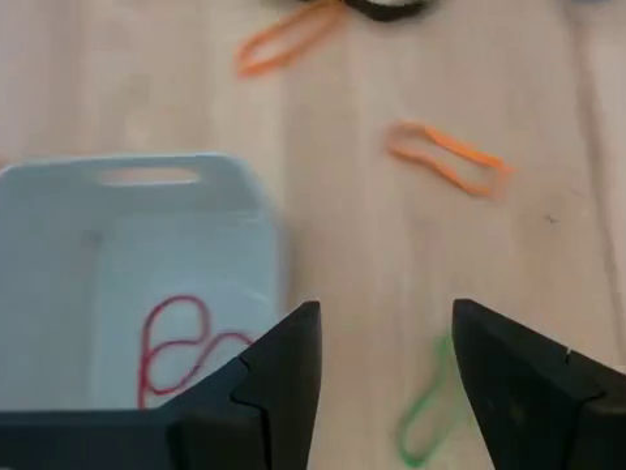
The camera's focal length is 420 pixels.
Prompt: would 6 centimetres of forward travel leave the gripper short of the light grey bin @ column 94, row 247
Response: Yep

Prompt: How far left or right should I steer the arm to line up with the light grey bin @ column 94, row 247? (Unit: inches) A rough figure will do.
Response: 6 left

